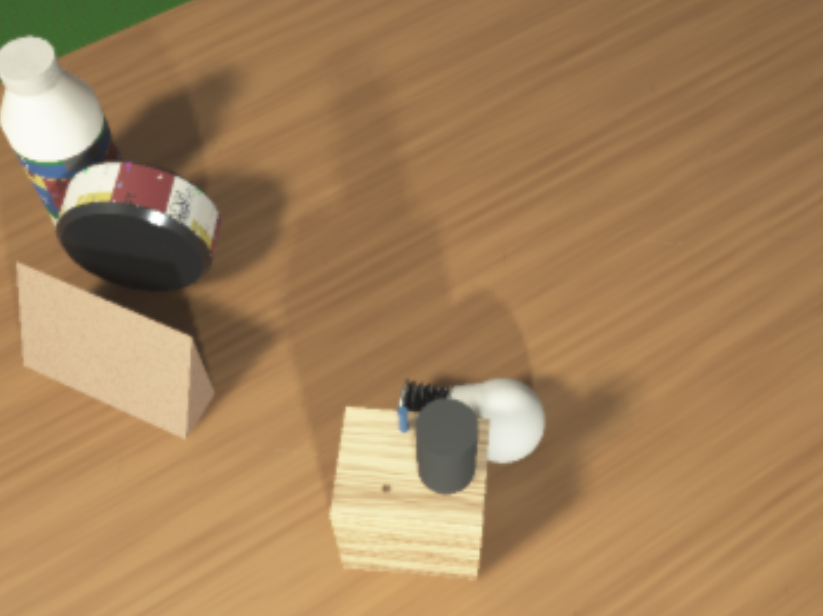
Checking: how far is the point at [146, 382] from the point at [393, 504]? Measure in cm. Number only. 17.0
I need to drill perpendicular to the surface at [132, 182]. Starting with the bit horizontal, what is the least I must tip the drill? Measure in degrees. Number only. 82
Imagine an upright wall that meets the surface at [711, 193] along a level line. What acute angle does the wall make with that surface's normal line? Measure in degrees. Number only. 0
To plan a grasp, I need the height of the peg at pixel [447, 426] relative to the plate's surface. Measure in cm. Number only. 4.4
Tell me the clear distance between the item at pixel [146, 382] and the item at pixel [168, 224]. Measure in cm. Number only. 2.6
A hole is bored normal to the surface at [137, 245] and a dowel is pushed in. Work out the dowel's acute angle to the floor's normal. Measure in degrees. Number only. 90
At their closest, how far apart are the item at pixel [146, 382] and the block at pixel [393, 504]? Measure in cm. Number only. 9.2
